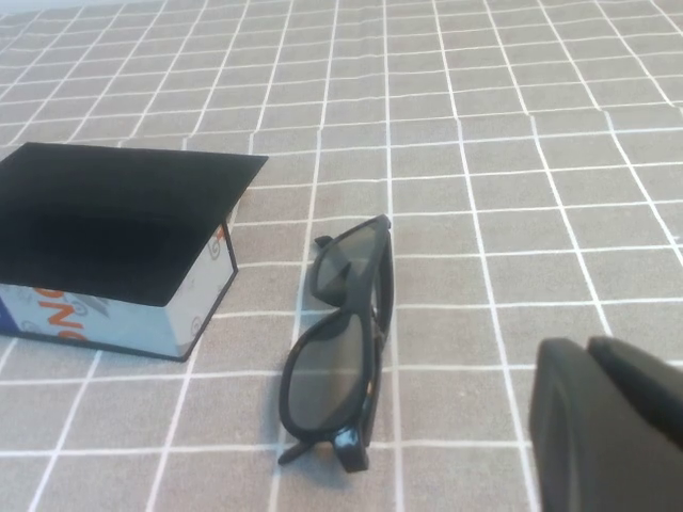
**Can you see whether the spot at (548, 175) or the case at (108, 314) is farther from the camera?**
The spot at (548, 175).

**Work out how far the spot at (497, 390) is from the camera's viewpoint. In inches, please. A rough figure will do.**
11 inches.

**How far does the camera sit from the spot at (394, 72)? In inches, please. A rough figure will do.**
21 inches.

**What's nearer the camera in this picture, the spot at (331, 410) or the spot at (494, 116)?**
The spot at (331, 410).

**Quick sanity check: the spot at (189, 105) more than 31 inches out from the camera? Answer yes or no.**
No.

